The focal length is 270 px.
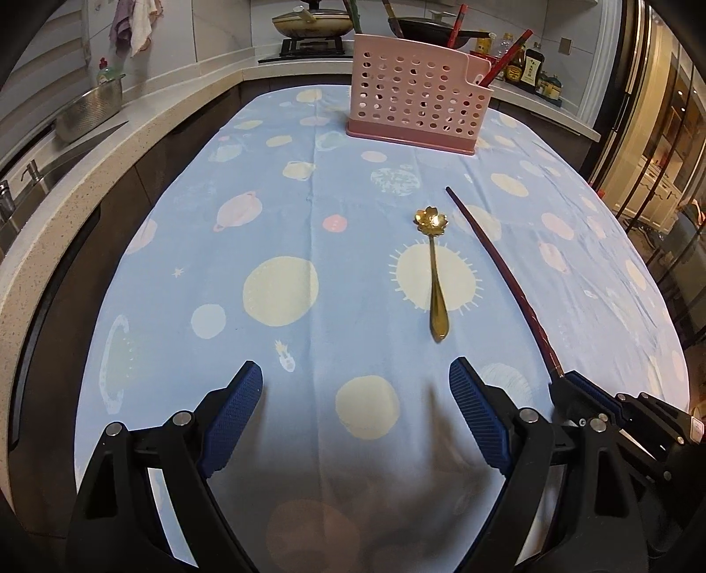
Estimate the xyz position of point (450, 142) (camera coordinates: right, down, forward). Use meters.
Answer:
(0.132, -0.196, 0.317)

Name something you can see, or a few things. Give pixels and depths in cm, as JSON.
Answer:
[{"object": "chopstick", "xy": [503, 273], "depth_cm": 19.3}, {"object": "spoon", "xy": [435, 273], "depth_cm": 18.8}, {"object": "bench", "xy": [282, 229], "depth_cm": 20.5}, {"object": "caddy", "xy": [414, 99], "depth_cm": 27.2}]

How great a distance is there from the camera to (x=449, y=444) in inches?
4.67

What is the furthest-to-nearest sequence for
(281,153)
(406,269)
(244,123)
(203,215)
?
(244,123), (281,153), (203,215), (406,269)

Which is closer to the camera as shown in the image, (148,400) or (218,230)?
(148,400)

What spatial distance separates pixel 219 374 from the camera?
0.441 feet

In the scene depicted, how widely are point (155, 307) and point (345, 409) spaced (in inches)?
5.81

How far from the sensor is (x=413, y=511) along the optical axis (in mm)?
97

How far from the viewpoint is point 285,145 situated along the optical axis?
0.970ft

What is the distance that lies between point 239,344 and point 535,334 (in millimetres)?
198

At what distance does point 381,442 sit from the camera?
12.0 centimetres

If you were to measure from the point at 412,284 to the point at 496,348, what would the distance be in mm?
72

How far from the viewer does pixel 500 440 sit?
0.215 ft

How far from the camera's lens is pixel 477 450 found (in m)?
0.12

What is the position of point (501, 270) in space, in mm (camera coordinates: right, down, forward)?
(118, -12, 195)

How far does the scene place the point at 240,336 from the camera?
15.0 cm

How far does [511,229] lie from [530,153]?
297 millimetres

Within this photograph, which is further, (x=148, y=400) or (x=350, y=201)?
(x=350, y=201)
